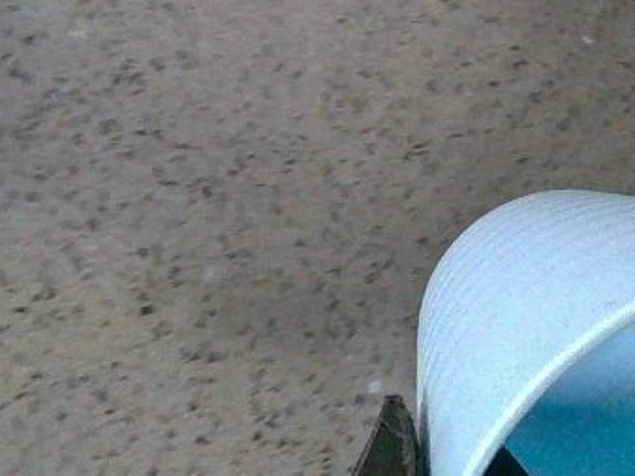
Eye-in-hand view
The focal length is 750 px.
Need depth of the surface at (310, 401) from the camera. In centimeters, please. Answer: It's about 15.7 cm away.
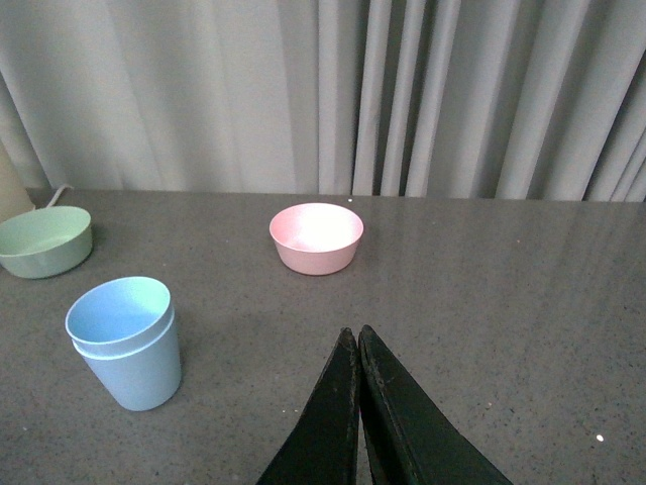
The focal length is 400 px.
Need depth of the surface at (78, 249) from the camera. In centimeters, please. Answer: It's about 52.5 cm away.
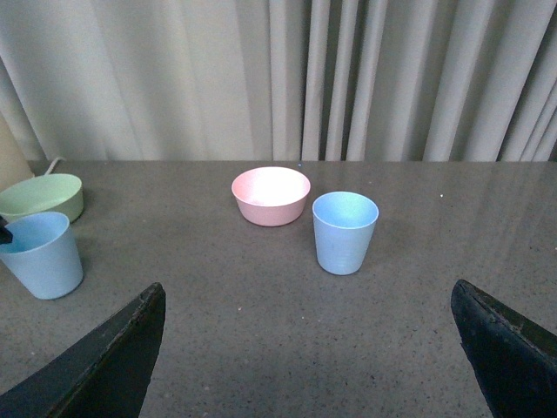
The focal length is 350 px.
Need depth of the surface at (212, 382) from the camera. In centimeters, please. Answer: It's about 31.8 cm away.
